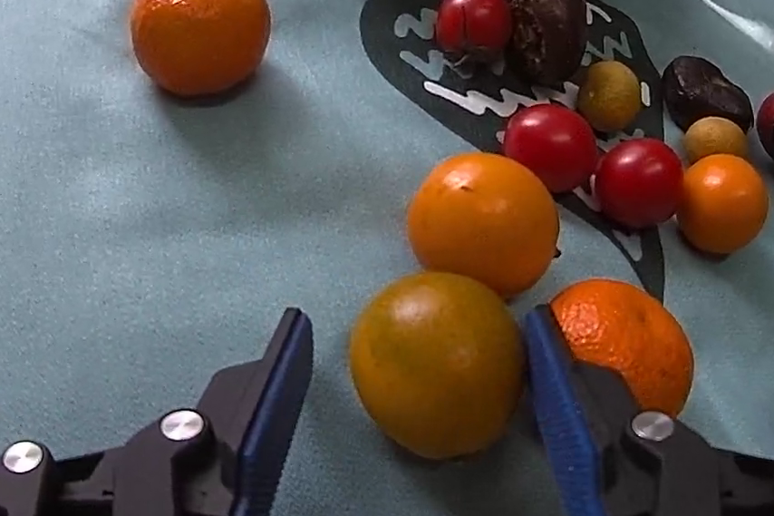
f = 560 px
Measured across, the green-tinged orange comes to 3.6 cm.
The straight-line distance between the lone mandarin at pixel column 199, row 24 and the green-tinged orange at pixel column 435, row 365 is 11.2 cm.
Of the lone mandarin and the green-tinged orange, the one farther from the camera is the lone mandarin.
